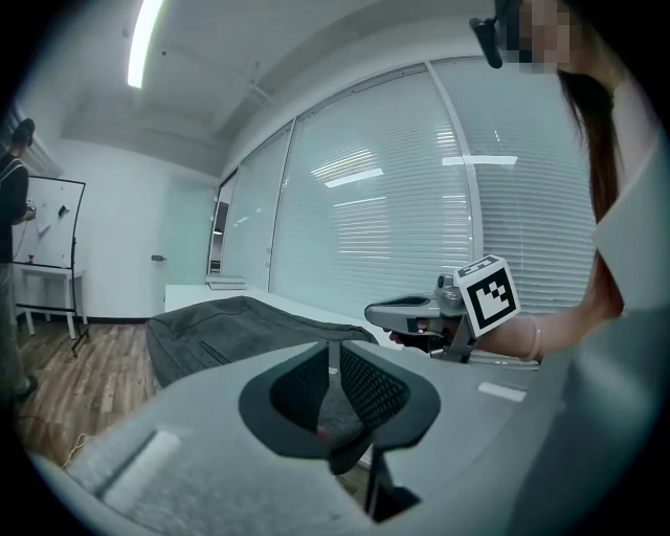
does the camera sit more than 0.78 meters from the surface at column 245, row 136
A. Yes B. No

A

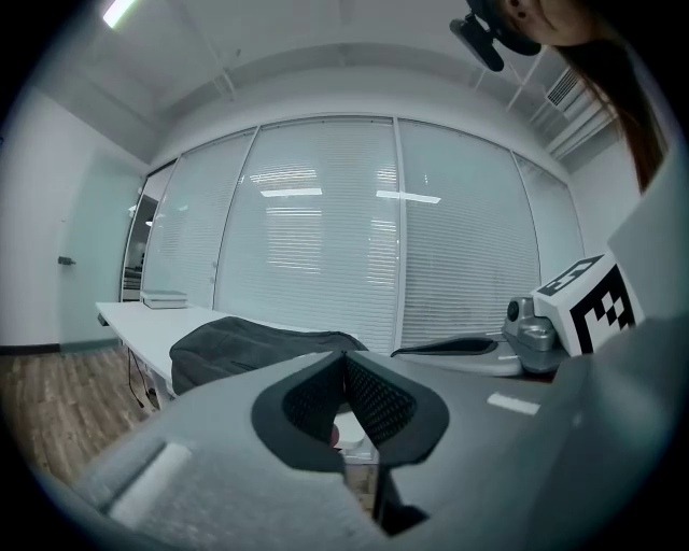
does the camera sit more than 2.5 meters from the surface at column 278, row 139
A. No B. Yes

A

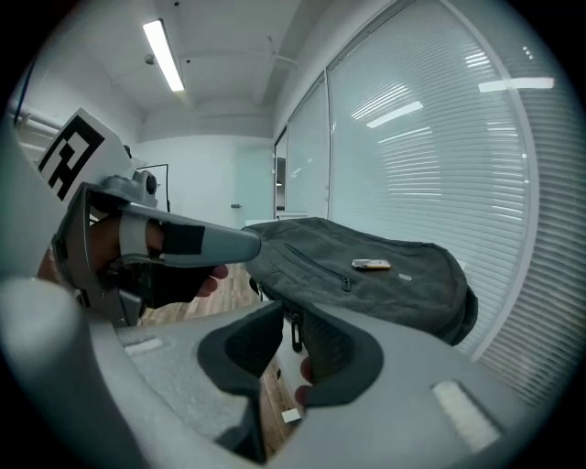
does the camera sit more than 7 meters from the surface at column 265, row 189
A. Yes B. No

B

